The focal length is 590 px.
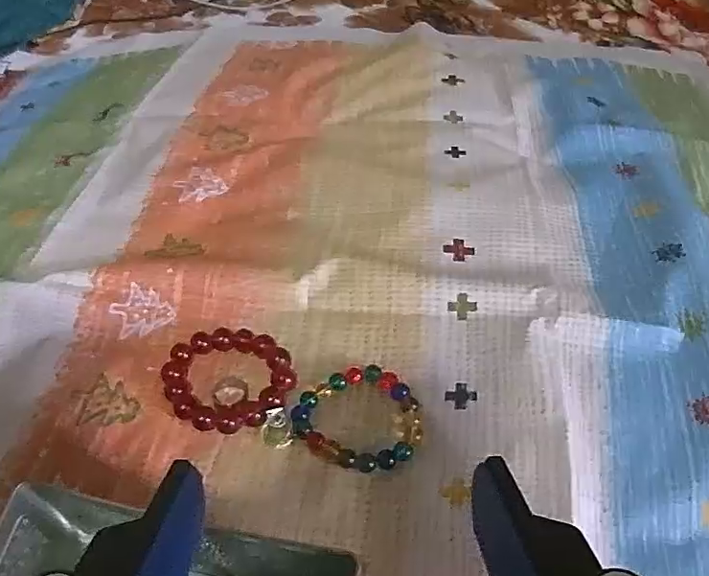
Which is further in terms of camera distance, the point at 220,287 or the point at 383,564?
the point at 220,287

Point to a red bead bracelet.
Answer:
(227,380)

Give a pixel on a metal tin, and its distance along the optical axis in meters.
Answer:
(19, 531), 0.191 meters

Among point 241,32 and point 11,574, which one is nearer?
point 11,574

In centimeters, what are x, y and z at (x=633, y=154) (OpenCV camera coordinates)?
(23.1, -11.4, 44.3)

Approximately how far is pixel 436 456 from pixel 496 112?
33.0 centimetres

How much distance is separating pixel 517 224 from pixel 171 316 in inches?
9.01

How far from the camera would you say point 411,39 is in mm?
590

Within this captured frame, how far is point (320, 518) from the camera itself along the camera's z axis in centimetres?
25.3

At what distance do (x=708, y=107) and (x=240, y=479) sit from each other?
1.863 ft

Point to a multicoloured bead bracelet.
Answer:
(364,416)

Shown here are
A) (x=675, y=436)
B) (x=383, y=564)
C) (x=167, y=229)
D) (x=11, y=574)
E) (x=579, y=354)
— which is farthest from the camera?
(x=167, y=229)

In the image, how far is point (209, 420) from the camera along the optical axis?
29.1 centimetres

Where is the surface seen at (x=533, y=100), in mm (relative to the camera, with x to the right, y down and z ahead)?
(164, -174, 507)

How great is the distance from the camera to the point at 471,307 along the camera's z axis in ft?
1.07

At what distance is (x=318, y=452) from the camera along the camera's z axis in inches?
10.94

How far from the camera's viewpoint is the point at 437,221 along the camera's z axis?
0.39 m

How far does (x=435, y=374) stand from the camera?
304mm

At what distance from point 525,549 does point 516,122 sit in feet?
1.48

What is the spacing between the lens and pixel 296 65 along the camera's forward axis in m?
0.56
